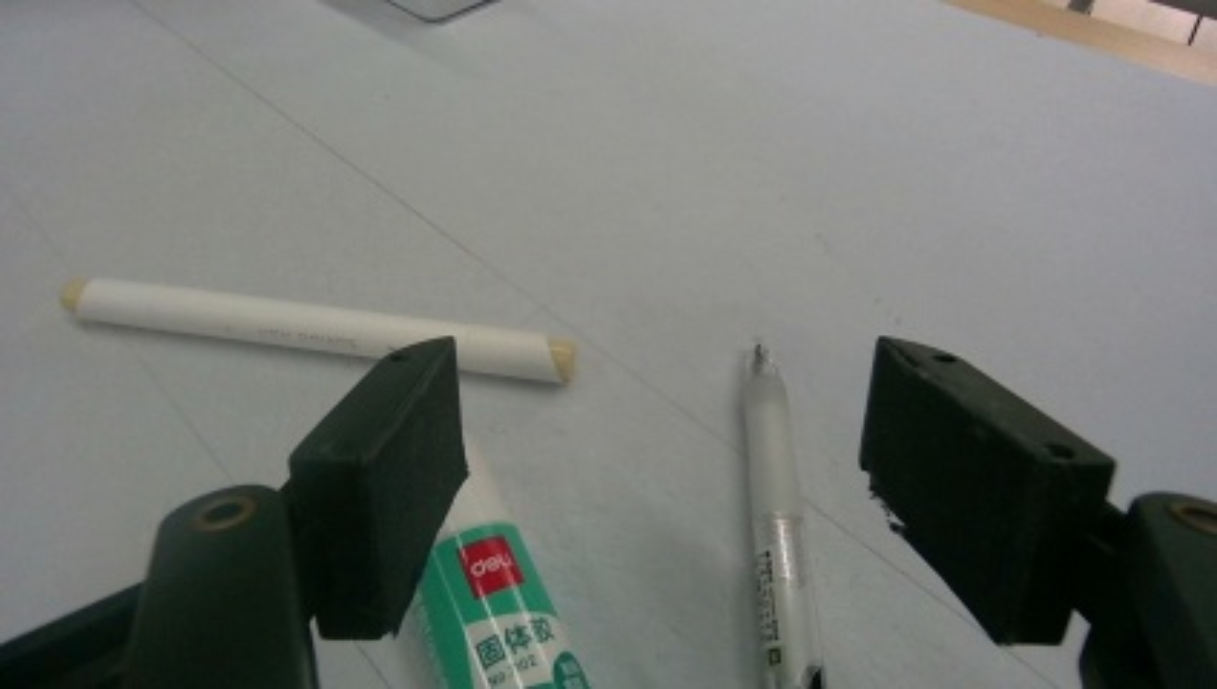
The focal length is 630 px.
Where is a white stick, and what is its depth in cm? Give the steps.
Location: (317, 322)
Opposite edges: (64, 294), (576, 364)
Apparent span = √((576 − 64)² + (364 − 294)²) = 517 px
True span ≈ 14.7 cm
Distance = focal length × true span ÷ apparent span = 630 × 14.7 ÷ 517 = 17.9 cm
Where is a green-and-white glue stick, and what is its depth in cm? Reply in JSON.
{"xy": [495, 604], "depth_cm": 11.1}
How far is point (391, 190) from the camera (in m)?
0.22
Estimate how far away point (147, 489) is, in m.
0.15
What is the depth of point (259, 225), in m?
0.21
